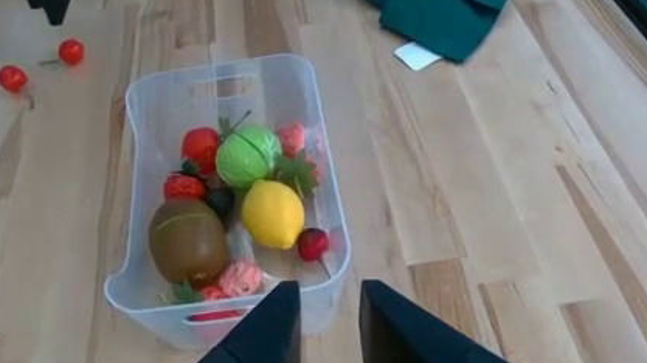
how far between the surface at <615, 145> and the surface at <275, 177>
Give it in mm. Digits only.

283

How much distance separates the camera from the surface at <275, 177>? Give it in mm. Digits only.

379

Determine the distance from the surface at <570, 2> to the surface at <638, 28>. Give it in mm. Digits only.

71

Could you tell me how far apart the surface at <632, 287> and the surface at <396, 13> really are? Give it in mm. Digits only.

353

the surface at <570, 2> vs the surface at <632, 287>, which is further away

surface at <570, 2>

